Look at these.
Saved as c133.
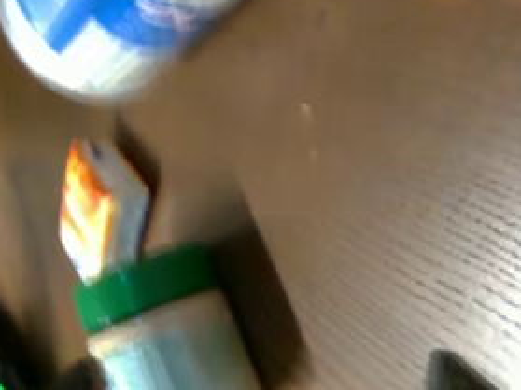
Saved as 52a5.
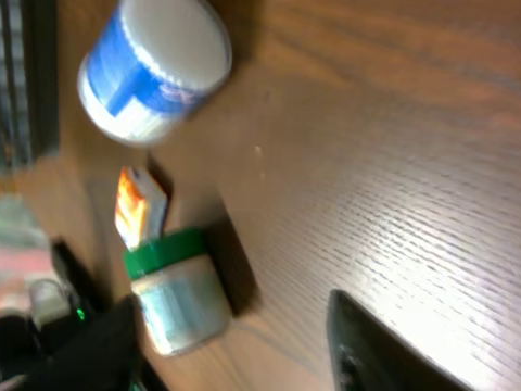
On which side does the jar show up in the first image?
Left
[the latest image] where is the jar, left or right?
Left
